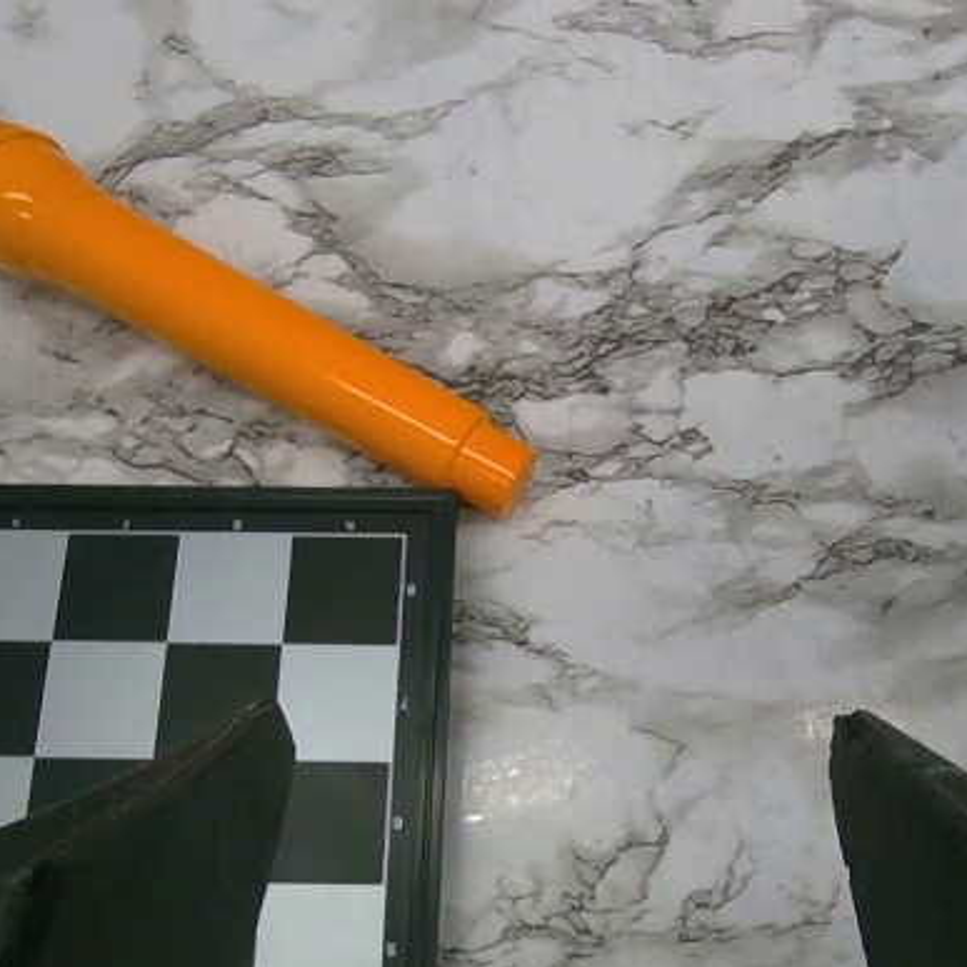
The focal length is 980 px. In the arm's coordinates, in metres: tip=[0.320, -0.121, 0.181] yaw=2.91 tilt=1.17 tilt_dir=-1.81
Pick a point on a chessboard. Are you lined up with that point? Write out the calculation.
Chessboard: pixel (6, 648)
Going straight down, the gripper lands at: (572, 822)
Error right in the image: about -0.174 m
Error up in the image: about 0.050 m
Image right, in the arm's axes = (cos(yaw), sin(yaw)) = (cos(2.91), sin(2.91)) = (-0.973, 0.230)
Image up, in the arm's axes = (-sin(yaw), cos(yaw)) = (-0.230, -0.973)
Move = error right * image right + error up * image up = -0.174 * (-0.973, 0.230) + 0.050 * (-0.230, -0.973) = (0.158, -0.089) m
New position = tip + move = (0.320, -0.121) + (0.158, -0.089) = (0.478, -0.210) m
Distance to move = sqrt(0.158^2 + (-0.089)^2) = 0.181 m
Lined up (within 0.02 m)? 0.181 >= 0.02, so no
